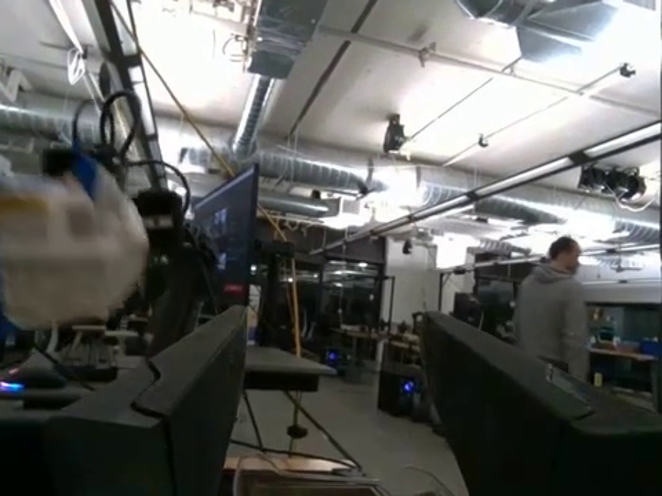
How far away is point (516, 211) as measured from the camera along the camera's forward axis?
187.33 inches

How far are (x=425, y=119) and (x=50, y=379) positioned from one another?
3.446 meters

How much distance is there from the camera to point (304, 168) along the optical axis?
4202 mm

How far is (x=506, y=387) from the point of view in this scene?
0.072 meters

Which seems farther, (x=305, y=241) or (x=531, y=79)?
(x=305, y=241)

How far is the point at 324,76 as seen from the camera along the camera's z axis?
3.285 metres

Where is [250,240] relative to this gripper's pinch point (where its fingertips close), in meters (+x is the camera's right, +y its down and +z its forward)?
(-0.202, -0.037, 0.978)

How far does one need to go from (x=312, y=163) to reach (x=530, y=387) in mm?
4201

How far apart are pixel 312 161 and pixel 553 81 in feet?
6.598

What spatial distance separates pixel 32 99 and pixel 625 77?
4300mm

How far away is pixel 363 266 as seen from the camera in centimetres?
529.0

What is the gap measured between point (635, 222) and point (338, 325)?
3.231 metres

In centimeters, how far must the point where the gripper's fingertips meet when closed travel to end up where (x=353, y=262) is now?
519.8

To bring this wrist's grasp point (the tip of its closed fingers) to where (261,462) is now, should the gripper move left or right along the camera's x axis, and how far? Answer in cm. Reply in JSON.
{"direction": "left", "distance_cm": 12.0}

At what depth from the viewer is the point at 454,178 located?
446.8 cm

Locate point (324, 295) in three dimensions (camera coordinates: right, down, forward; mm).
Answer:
(-82, 546, 5173)

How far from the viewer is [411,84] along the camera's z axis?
3.326m

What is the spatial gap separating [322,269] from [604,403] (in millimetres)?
5174

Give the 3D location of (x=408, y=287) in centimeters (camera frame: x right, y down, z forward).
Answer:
(87.8, 44.9, 520.4)

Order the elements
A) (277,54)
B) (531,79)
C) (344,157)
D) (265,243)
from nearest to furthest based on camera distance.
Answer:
(265,243) → (277,54) → (531,79) → (344,157)

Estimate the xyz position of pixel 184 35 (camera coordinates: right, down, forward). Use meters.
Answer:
(-0.955, -1.383, 2.836)

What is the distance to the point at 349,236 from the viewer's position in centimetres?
528.8

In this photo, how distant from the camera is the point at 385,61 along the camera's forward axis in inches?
122.46

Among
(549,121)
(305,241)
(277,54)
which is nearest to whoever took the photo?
(277,54)

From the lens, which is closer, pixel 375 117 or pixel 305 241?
pixel 375 117

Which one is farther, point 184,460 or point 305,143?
point 305,143

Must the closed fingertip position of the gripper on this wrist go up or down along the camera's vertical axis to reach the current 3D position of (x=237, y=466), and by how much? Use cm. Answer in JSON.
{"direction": "down", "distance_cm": 32.4}
